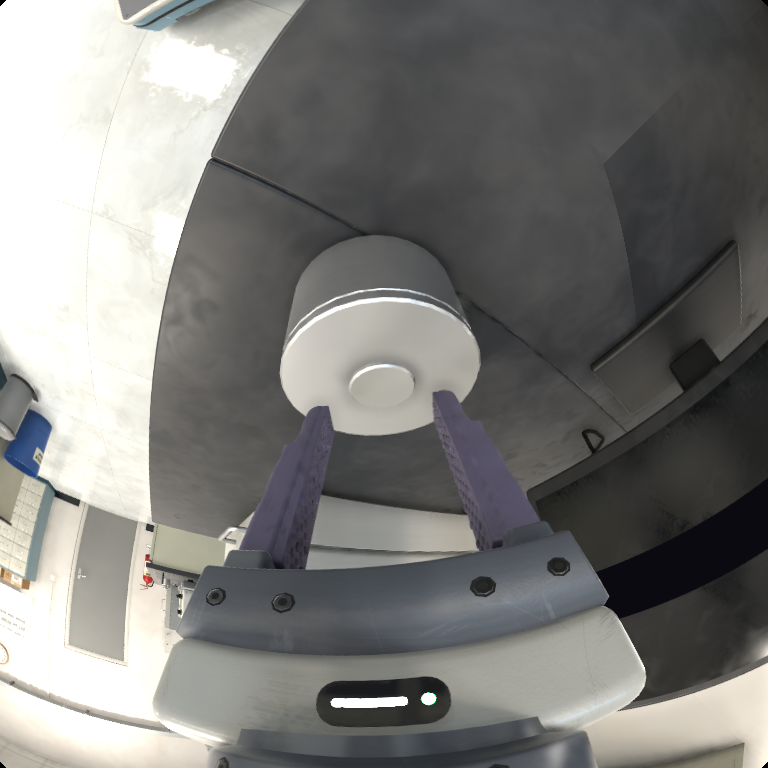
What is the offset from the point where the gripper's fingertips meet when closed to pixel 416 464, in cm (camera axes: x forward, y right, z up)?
(24.4, 4.3, -8.9)

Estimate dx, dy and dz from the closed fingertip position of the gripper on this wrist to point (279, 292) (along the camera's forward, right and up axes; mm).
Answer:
(34, -68, 76)

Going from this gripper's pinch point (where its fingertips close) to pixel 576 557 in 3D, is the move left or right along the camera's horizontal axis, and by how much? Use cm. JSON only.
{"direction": "right", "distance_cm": 3.8}

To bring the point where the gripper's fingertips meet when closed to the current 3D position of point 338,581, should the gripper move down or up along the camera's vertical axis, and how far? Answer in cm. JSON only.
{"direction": "down", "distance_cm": 2.3}

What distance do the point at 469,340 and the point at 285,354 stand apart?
3.57 inches

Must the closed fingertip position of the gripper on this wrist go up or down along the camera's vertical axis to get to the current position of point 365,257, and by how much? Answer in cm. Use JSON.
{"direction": "up", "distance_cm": 8.0}

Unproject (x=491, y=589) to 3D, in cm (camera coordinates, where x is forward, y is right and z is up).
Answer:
(4.7, 1.9, -3.6)

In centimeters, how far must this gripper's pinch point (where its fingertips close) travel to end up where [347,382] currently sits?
2.5

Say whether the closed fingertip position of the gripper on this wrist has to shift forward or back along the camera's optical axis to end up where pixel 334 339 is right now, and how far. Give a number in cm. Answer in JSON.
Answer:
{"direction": "back", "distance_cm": 1.9}

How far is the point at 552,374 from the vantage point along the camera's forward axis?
29.3 cm

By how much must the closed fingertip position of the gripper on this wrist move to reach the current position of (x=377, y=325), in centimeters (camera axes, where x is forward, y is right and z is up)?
(-2.3, -0.2, 4.1)

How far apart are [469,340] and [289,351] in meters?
0.088

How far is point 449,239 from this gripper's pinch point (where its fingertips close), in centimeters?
11.2

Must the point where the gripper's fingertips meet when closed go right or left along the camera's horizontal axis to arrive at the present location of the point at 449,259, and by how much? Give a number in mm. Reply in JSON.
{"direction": "right", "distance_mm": 43}

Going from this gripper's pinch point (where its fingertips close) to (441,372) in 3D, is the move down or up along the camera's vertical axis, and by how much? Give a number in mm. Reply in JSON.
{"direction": "up", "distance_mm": 21}

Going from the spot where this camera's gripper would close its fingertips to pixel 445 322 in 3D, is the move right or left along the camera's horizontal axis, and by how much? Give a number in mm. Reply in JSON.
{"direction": "right", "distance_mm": 29}

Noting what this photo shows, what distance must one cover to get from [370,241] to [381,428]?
11.6 cm

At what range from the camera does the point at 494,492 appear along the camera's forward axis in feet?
0.280

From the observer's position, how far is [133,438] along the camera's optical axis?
172.7cm

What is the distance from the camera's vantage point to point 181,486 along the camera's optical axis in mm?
435
